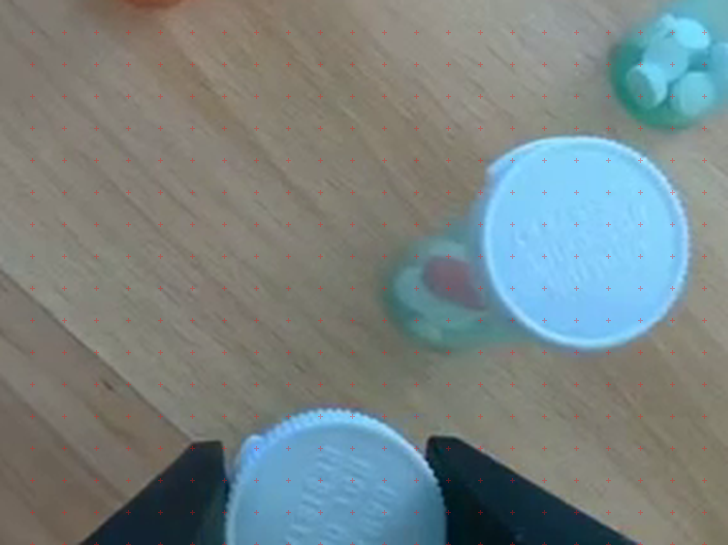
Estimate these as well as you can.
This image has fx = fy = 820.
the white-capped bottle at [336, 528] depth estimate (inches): 3.7
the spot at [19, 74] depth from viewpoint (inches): 6.1
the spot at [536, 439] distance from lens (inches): 6.5
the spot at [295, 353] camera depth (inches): 6.2
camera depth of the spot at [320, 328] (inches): 6.3
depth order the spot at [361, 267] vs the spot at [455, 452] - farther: spot at [361, 267]
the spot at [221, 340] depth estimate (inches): 6.1
